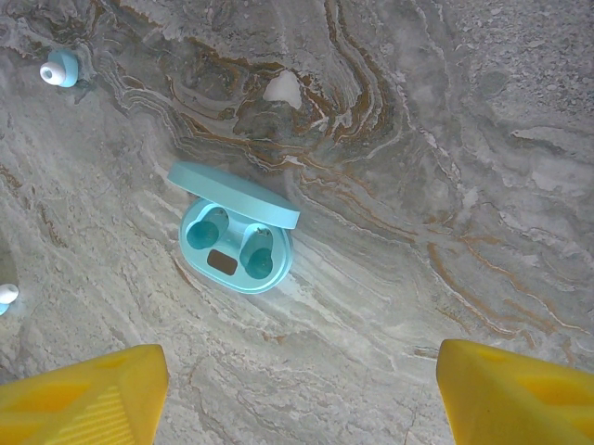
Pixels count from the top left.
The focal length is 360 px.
viewer distance to the light blue charging case at <237, 243>:
0.173 m
depth of the point at <480, 376>:
0.074 m
depth to the point at <313, 327>:
0.180 m
closer one (the point at <548, 209>, the point at <103, 96>):
the point at <548, 209>
